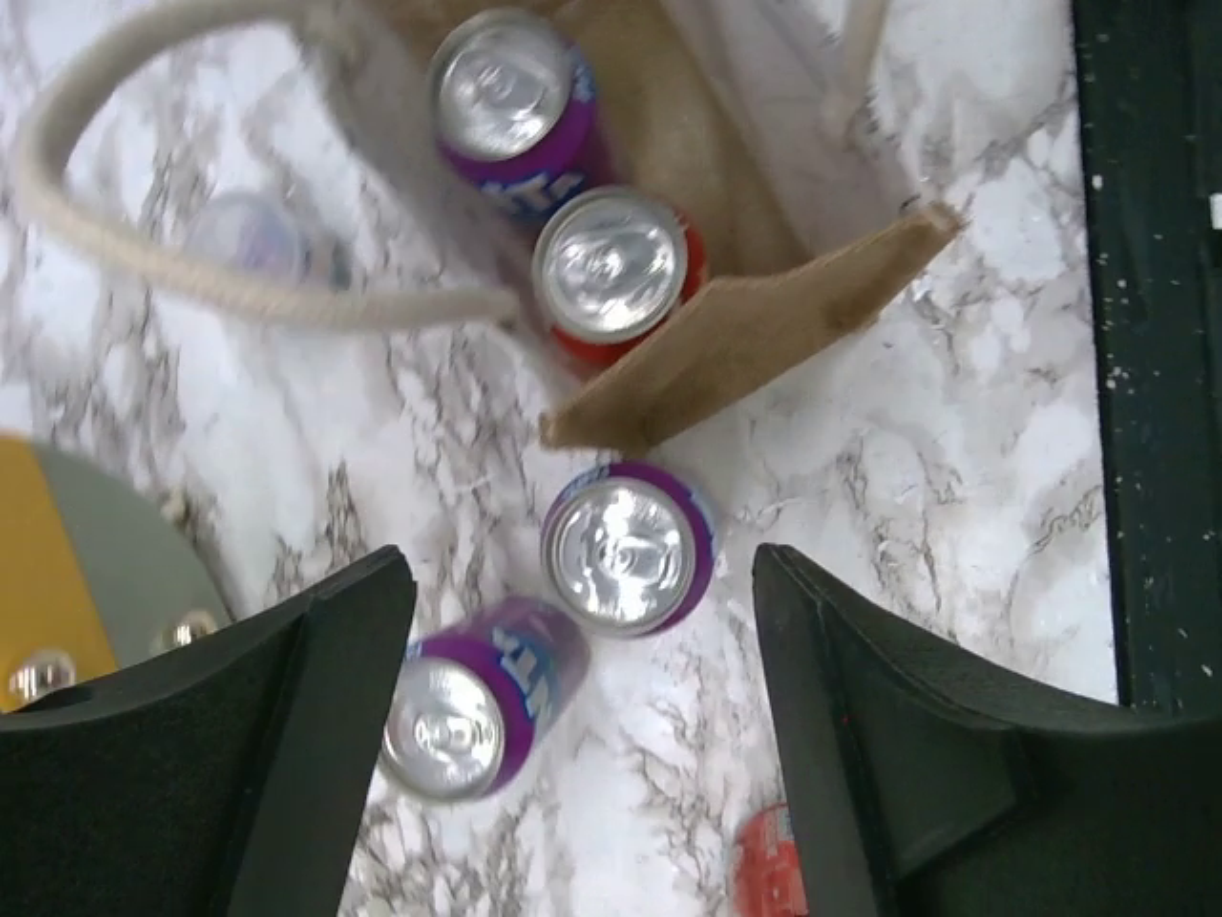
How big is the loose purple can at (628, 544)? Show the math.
True size ~ 6.1 cm
Endpoints: (628, 463), (628, 637)
Size in the image = 637 - 463 = 174 px
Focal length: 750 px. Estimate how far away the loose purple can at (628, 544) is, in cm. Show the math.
Depth = focal length * true size / size in the image = 750 * 6.1 / 174 = 26.3 cm
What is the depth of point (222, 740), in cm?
7.8
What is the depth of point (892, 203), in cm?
23.0
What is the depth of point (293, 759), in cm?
9.5
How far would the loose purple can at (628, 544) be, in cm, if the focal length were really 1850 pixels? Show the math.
Depth = focal length * true size / size in the image = 1850 * 6.1 / 174 = 64.9 cm
